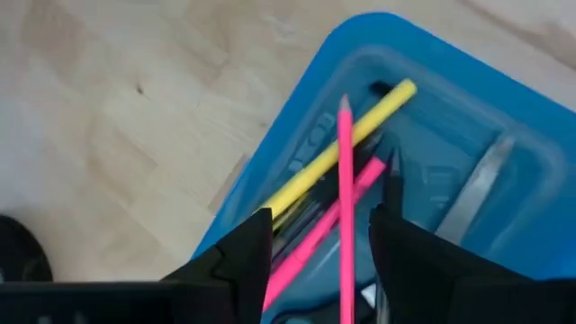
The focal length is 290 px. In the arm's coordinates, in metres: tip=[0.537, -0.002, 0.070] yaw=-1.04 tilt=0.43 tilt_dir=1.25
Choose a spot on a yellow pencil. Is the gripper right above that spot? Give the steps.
Yellow pencil: pixel (307, 176)
Going straight down, the gripper lands at: (337, 198)
Offset right in the picture ≈ -0.015 m
Offset up in the picture ≈ 0.011 m
Picture right, in the arm's axes = (cos(yaw), sin(yaw)) = (cos(-1.04), sin(-1.04)) = (0.506, -0.862)
Picture up, in the arm's axes = (-sin(yaw), cos(yaw)) = (0.862, 0.506)
Move = offset right × picture right + offset up × picture up = -0.015 × (0.506, -0.862) + 0.011 × (0.862, 0.506) = (0.002, 0.018) m
Goal = tip + move = (0.537, -0.002) + (0.002, 0.018) = (0.539, 0.016) m
Length of the move = √(0.002² + 0.018²) = 0.018 m
Lined up (within 0.02 m)? 0.018 < 0.02, so yes
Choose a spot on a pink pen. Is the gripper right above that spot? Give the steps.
Pink pen: pixel (292, 265)
Going straight down, the gripper lands at: (337, 198)
Offset right in the picture ≈ -0.026 m
Offset up in the picture ≈ -0.040 m
Picture right, in the arm's axes = (cos(yaw), sin(yaw)) = (cos(-1.04), sin(-1.04)) = (0.506, -0.862)
Picture up, in the arm's axes = (-sin(yaw), cos(yaw)) = (0.862, 0.506)
Move = offset right × picture right + offset up × picture up = -0.026 × (0.506, -0.862) + (-0.040) × (0.862, 0.506) = (-0.048, 0.002) m
Goal = tip + move = (0.537, -0.002) + (-0.048, 0.002) = (0.489, 0.000) m
Length of the move = √((-0.048)² + 0.002²) = 0.048 m
Lined up (within 0.02 m)? 0.048 ≥ 0.02, so no
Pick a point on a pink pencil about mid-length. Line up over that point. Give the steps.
Pink pencil about mid-length: pixel (346, 259)
Going straight down, the gripper lands at: (337, 198)
Offset right in the picture ≈ 0.006 m
Offset up in the picture ≈ -0.030 m
Picture right, in the arm's axes = (cos(yaw), sin(yaw)) = (cos(-1.04), sin(-1.04)) = (0.506, -0.862)
Picture up, in the arm's axes = (-sin(yaw), cos(yaw)) = (0.862, 0.506)
Move = offset right × picture right + offset up × picture up = 0.006 × (0.506, -0.862) + (-0.030) × (0.862, 0.506) = (-0.023, -0.020) m
Goal = tip + move = (0.537, -0.002) + (-0.023, -0.020) = (0.514, -0.022) m
Length of the move = √((-0.023)² + (-0.020)²) = 0.030 m
Lined up already (within 0.02 m)? 0.030 ≥ 0.02, so no
